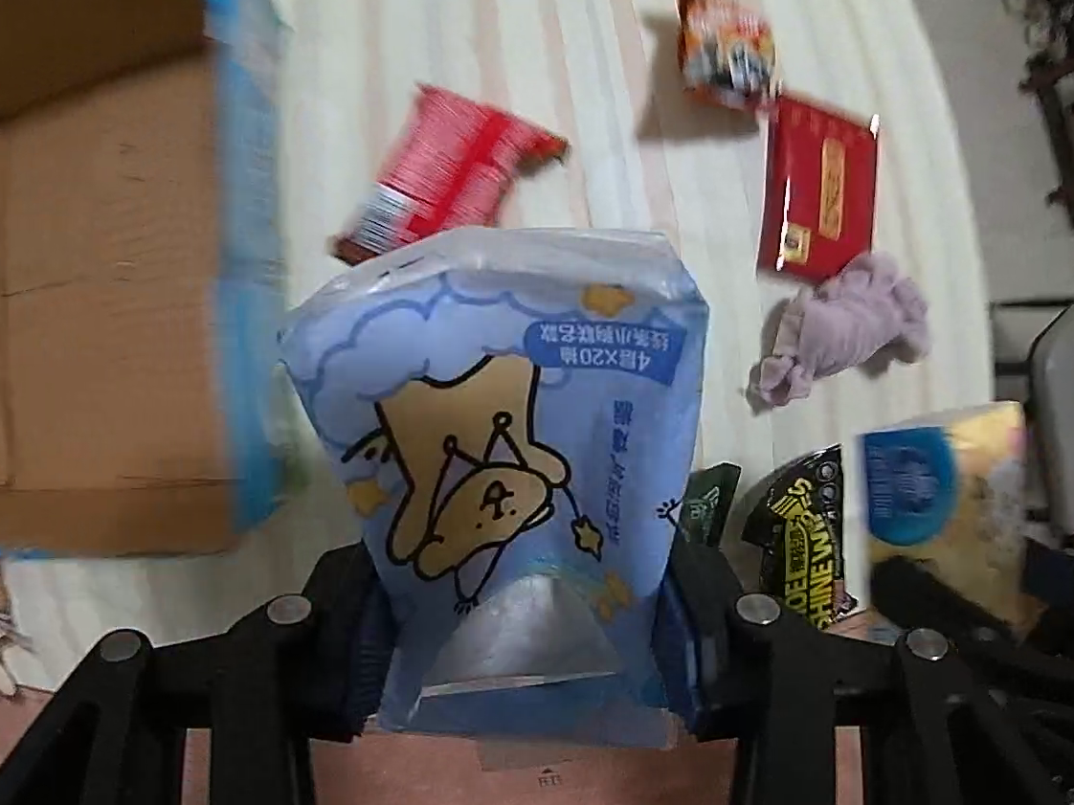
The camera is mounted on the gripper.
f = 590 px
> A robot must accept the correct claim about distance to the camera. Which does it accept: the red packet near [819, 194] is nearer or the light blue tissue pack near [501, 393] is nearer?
the light blue tissue pack is nearer
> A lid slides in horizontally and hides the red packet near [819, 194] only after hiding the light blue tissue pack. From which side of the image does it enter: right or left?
left
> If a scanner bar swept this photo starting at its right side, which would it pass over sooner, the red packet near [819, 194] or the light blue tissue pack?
the red packet
